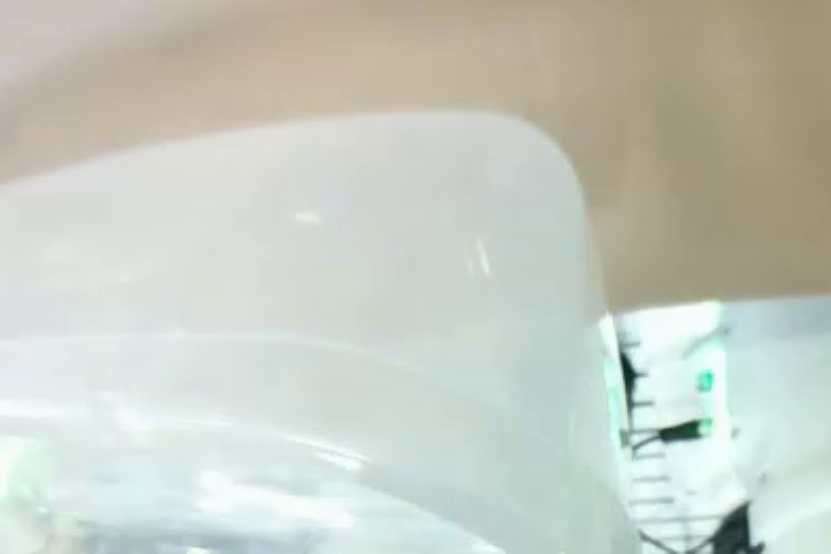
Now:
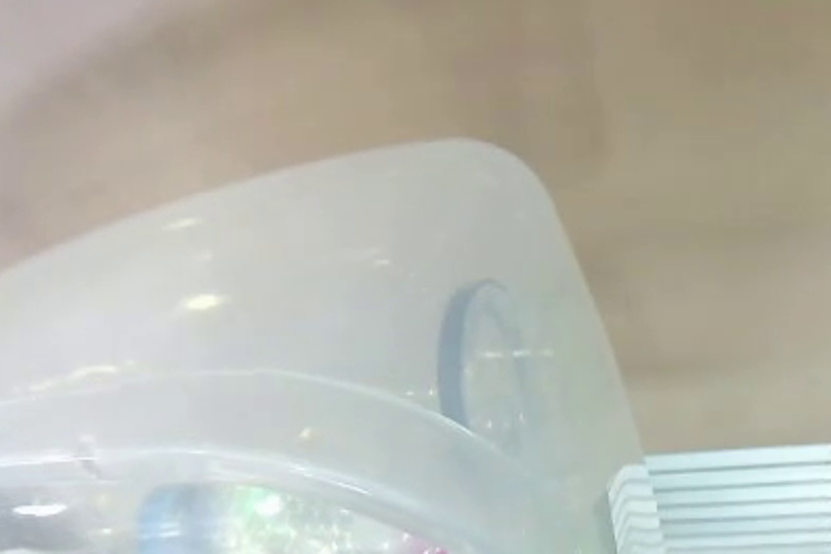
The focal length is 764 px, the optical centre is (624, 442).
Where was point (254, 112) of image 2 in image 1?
out of view
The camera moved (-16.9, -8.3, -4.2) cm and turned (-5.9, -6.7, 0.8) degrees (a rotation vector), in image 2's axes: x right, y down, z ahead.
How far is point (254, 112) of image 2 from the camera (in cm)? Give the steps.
Same point in image 1: out of view, so can't triangulate
Depth ≈ 24.0 cm
